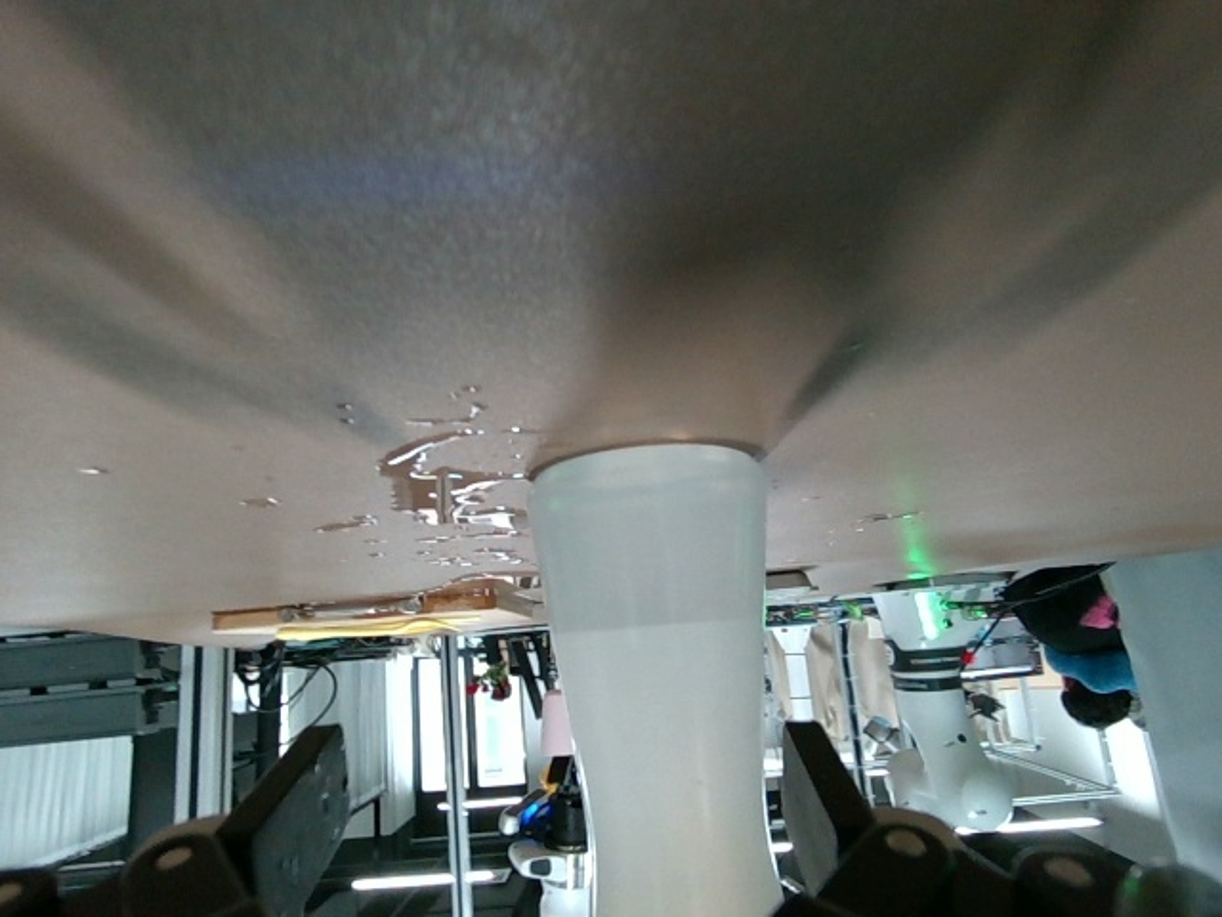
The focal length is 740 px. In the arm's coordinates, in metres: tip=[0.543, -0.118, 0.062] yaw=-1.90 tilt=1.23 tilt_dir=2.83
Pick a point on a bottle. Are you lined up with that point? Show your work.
Bottle: pixel (652, 652)
Spot straight below the gripper: (551, 437)
Offset right in the picture ≈ 0.021 m
Offset up in the picture ≈ -0.018 m
Picture right, in the arm's axes = (cos(yaw), sin(yaw)) = (cos(-1.90), sin(-1.90)) = (-0.323, -0.946)
Picture up, in the arm's axes = (-sin(yaw), cos(yaw)) = (0.946, -0.323)
Move = offset right * picture right + offset up * picture up = 0.021 * (-0.323, -0.946) + (-0.018) * (0.946, -0.323) = (-0.024, -0.014) m
Target = tip + move = (0.543, -0.118) + (-0.024, -0.014) = (0.519, -0.132) m
Length of the move = sqrt((-0.024)^2 + (-0.014)^2) = 0.028 m
Lined up (within 0.02 m)? 0.028 >= 0.02, so no
